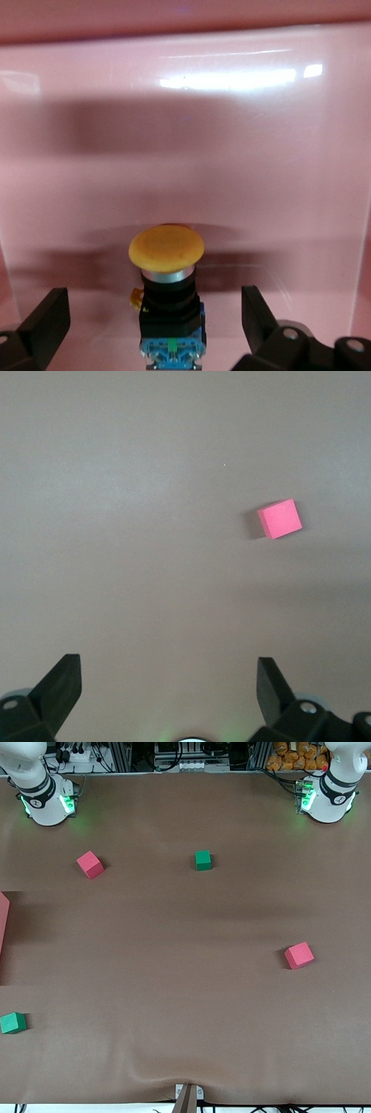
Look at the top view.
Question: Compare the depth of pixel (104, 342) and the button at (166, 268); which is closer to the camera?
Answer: the button at (166, 268)

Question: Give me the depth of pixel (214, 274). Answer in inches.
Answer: 7.1 in

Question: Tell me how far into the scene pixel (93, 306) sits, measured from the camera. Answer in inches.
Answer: 7.5 in

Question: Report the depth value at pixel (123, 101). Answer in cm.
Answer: 15.3 cm

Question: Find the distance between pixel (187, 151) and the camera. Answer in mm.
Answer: 160 mm

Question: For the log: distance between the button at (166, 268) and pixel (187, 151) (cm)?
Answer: 6.1 cm

